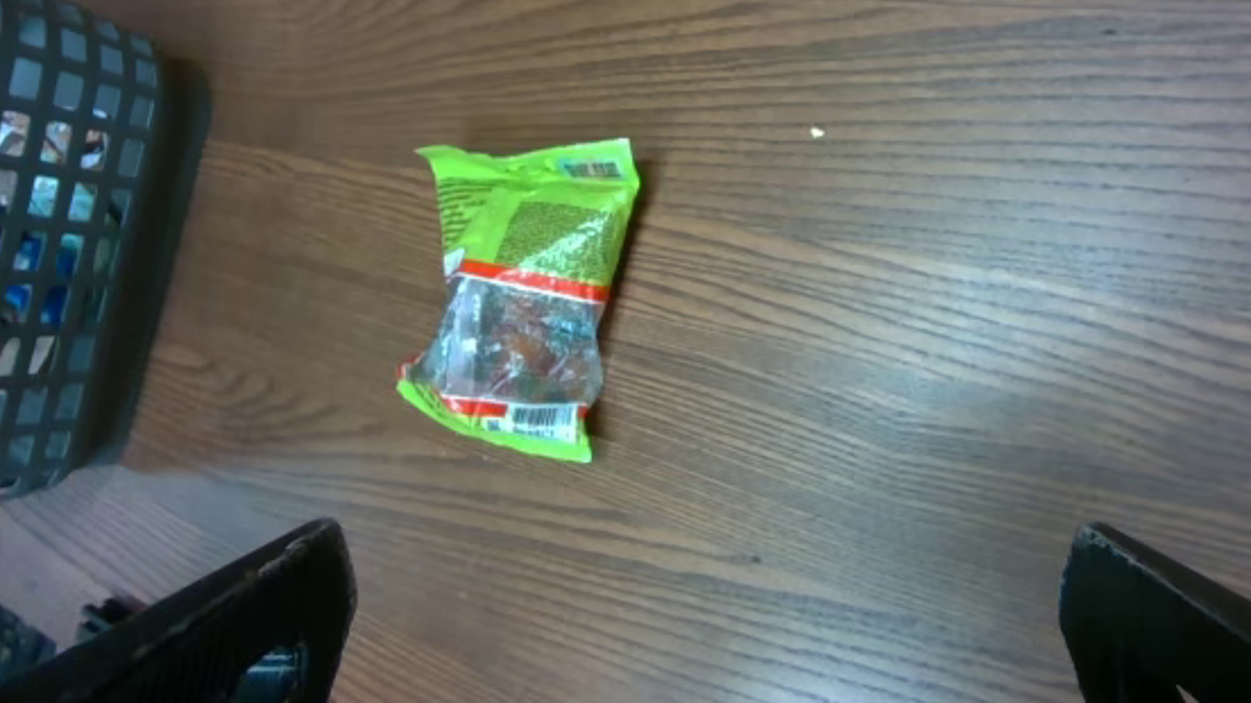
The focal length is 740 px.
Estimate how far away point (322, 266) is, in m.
0.51
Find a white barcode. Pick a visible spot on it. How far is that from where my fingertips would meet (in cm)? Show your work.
Where the fingertips would meet: at (701, 561), depth: about 9.5 cm
White barcode: at (517, 420), depth: about 40.2 cm
Ahead = object depth - fingertip depth = 40.2 - 9.5 = 30.7 cm
Right of the fingertips: about -10.1 cm
Down from the fingertips: about 3.6 cm
Straight-line distance = sqrt(ahead^2 + right^2 + down^2) = sqrt(30.7^2 + (-10.1)^2 + 3.6^2) = 32.5 cm
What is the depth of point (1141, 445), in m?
0.31
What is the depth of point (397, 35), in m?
0.50
